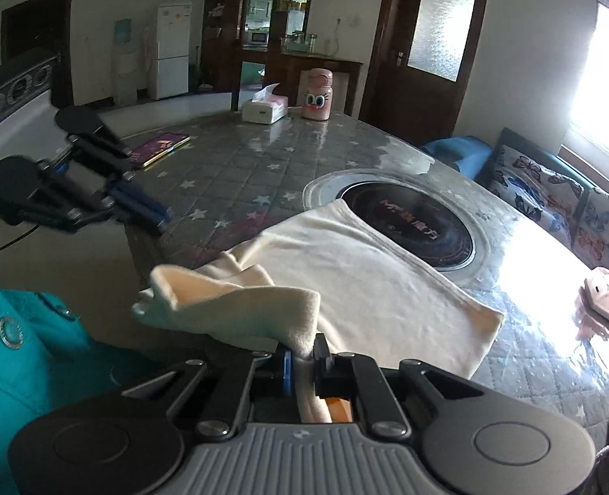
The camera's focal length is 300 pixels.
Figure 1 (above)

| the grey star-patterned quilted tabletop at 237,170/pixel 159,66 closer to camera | the grey star-patterned quilted tabletop at 237,170 |
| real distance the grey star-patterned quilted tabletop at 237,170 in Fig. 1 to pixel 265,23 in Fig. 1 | 455.7 cm |
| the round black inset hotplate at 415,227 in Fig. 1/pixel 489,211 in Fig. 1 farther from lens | pixel 489,211 in Fig. 1 |
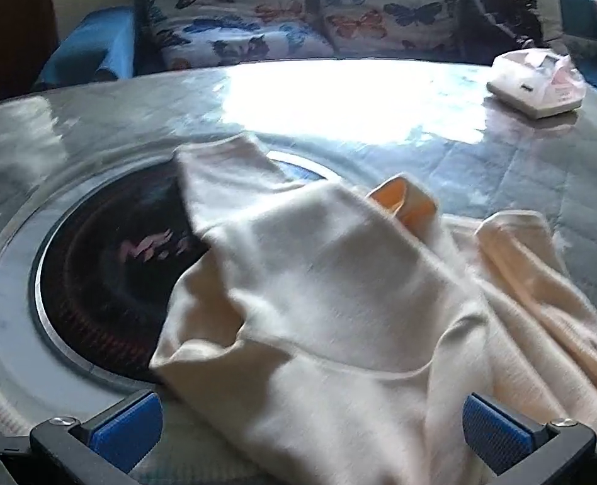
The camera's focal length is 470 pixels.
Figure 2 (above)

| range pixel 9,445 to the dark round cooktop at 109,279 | 20.1 cm |
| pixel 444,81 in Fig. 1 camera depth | 191.5 cm |
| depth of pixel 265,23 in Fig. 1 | 361.5 cm |
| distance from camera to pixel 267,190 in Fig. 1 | 45.9 cm |
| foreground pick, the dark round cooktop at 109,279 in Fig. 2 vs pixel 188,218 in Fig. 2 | the dark round cooktop at 109,279 in Fig. 2 |
